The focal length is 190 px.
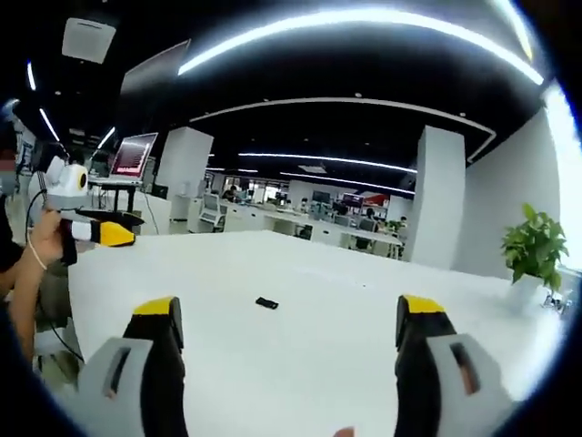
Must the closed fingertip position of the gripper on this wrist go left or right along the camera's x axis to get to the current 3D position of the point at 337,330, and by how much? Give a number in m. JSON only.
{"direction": "right", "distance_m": 0.077}

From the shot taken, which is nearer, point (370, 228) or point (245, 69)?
point (245, 69)

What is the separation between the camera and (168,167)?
4212mm

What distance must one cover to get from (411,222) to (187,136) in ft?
17.69

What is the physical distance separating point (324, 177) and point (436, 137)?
123.23 inches

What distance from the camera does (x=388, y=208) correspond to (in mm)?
4518

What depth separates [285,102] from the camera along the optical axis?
9.604ft

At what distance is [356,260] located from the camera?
861mm

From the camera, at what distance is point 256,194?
5117 millimetres

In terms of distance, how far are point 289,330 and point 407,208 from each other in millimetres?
5121

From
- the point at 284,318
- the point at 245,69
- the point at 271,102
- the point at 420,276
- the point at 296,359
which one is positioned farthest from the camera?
the point at 271,102

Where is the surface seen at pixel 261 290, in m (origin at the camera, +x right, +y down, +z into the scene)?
(-0.065, 0.167, 0.407)

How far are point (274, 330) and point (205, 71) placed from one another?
135.99 inches

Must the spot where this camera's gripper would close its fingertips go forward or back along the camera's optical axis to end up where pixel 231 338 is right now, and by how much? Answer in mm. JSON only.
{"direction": "forward", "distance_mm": 103}

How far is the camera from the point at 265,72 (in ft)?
7.28

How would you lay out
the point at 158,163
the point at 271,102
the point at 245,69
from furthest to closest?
the point at 158,163
the point at 271,102
the point at 245,69

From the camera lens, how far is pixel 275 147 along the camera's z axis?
4.95 metres

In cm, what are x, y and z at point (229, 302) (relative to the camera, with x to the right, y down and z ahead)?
(-11.6, 16.4, 32.6)

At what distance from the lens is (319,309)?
1.202ft

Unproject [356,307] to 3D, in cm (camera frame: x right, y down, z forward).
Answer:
(15.7, 21.2, 39.3)

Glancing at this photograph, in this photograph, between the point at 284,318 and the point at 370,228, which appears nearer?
the point at 284,318

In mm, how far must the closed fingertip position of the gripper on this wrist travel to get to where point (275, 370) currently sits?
154

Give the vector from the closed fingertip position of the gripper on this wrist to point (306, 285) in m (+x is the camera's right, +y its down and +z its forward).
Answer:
(0.031, 0.126, 0.354)

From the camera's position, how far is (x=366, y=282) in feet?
1.84

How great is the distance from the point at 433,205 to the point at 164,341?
3052 millimetres

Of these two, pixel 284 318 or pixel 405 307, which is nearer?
pixel 405 307

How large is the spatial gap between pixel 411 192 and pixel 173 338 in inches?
209.15
